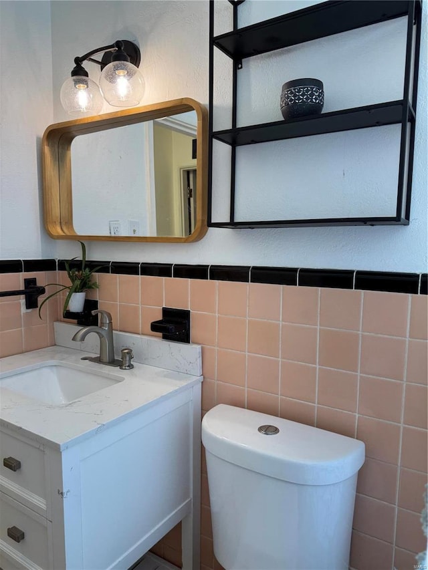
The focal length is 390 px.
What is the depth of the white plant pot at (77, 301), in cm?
153.4
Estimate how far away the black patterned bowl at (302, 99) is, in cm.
98.9
